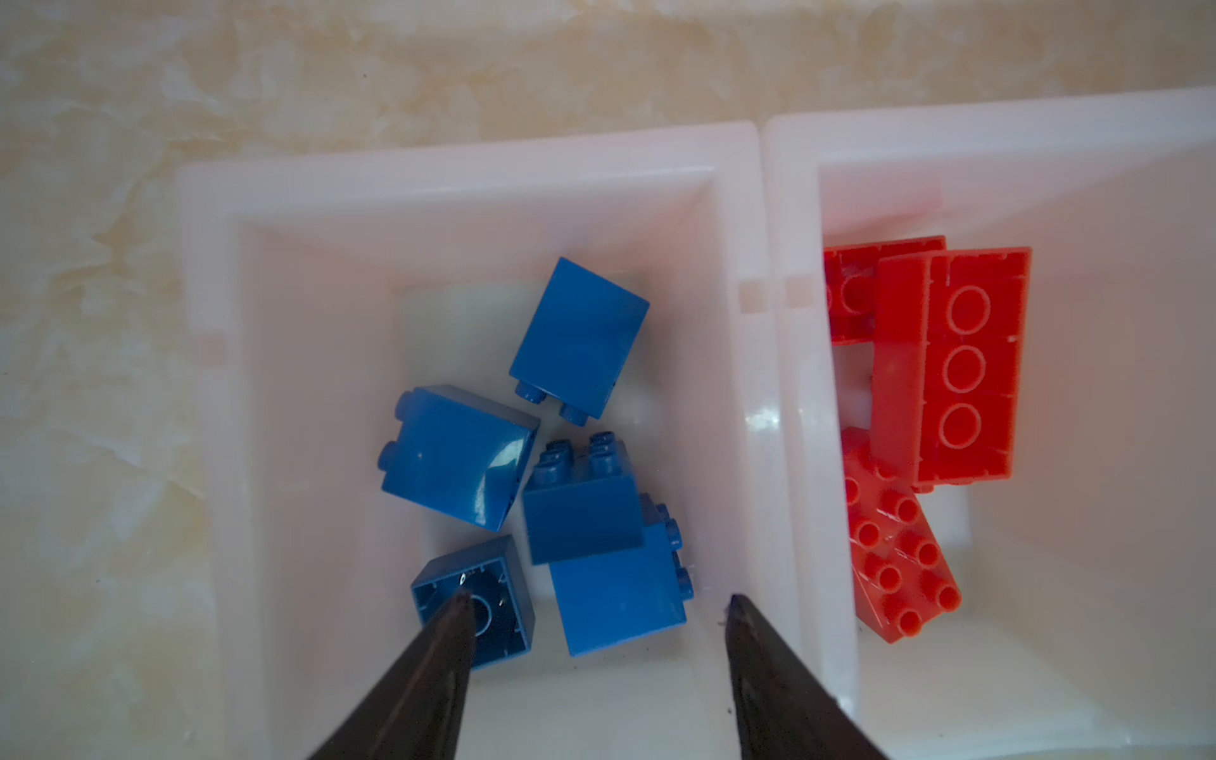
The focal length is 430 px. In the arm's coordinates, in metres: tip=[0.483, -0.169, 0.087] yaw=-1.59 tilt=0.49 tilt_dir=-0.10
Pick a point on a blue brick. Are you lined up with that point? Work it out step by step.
Blue brick: at (622, 592)
Where the gripper would land: (591, 559)
Error right in the image ≈ 0.010 m
Error up in the image ≈ -0.014 m
Image right, in the arm's axes = (cos(yaw), sin(yaw)) = (cos(-1.59), sin(-1.59)) = (-0.019, -1.000)
Image up, in the arm's axes = (-sin(yaw), cos(yaw)) = (1.000, -0.019)
Move = error right × image right + error up × image up = 0.010 × (-0.019, -1.000) + (-0.014) × (1.000, -0.019) = (-0.014, -0.010) m
Target = tip + move = (0.483, -0.169) + (-0.014, -0.010) = (0.469, -0.179) m
Length of the move = √((-0.014)² + (-0.010)²) = 0.017 m
Lined up (within 0.02 m)? 0.017 < 0.02, so yes
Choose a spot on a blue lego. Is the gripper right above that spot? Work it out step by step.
Blue lego: at (580, 336)
Where the gripper would land: (591, 559)
Error right in the image ≈ -0.003 m
Error up in the image ≈ 0.062 m
Image right, in the arm's axes = (cos(yaw), sin(yaw)) = (cos(-1.59), sin(-1.59)) = (-0.019, -1.000)
Image up, in the arm's axes = (-sin(yaw), cos(yaw)) = (1.000, -0.019)
Move = error right × image right + error up × image up = -0.003 × (-0.019, -1.000) + 0.062 × (1.000, -0.019) = (0.062, 0.002) m
Target = tip + move = (0.483, -0.169) + (0.062, 0.002) = (0.545, -0.167) m
Length of the move = √(0.062² + 0.002²) = 0.062 m
Lined up (within 0.02 m)? 0.062 ≥ 0.02, so no
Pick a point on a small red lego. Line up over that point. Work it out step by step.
Small red lego: at (905, 589)
Where the gripper would land: (591, 559)
Error right in the image ≈ 0.112 m
Error up in the image ≈ -0.021 m
Image right, in the arm's axes = (cos(yaw), sin(yaw)) = (cos(-1.59), sin(-1.59)) = (-0.019, -1.000)
Image up, in the arm's axes = (-sin(yaw), cos(yaw)) = (1.000, -0.019)
Move = error right × image right + error up × image up = 0.112 × (-0.019, -1.000) + (-0.021) × (1.000, -0.019) = (-0.023, -0.112) m
Target = tip + move = (0.483, -0.169) + (-0.023, -0.112) = (0.460, -0.281) m
Length of the move = √((-0.023)² + (-0.112)²) = 0.114 m
Lined up before the move (within 0.02 m)? 0.114 ≥ 0.02, so no
